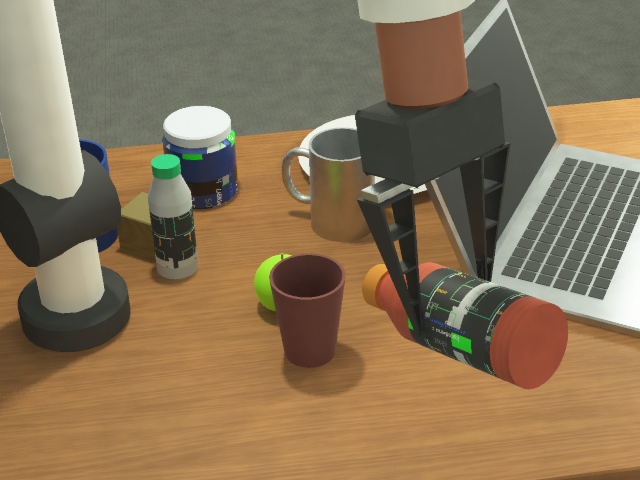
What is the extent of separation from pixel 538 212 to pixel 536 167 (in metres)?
0.078

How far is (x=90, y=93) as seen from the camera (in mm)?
3316

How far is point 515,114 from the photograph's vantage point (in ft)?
4.471

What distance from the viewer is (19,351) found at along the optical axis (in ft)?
3.848

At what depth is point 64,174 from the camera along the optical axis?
108.2 centimetres

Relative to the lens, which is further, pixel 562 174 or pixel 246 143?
pixel 246 143

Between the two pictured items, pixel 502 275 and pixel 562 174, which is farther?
pixel 562 174

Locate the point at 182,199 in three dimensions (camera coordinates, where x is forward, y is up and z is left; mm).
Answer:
(1216, 43, 145)

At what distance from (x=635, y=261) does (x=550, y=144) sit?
0.237 metres

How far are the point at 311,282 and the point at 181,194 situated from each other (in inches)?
6.95

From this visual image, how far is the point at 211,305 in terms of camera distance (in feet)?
4.027

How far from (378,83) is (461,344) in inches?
105.60

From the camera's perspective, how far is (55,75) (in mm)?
1034

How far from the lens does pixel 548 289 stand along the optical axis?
47.93 inches

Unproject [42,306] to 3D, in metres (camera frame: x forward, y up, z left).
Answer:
(1.176, -0.068, 0.284)

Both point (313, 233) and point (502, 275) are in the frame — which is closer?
point (502, 275)

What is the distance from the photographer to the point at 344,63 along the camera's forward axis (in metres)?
3.436
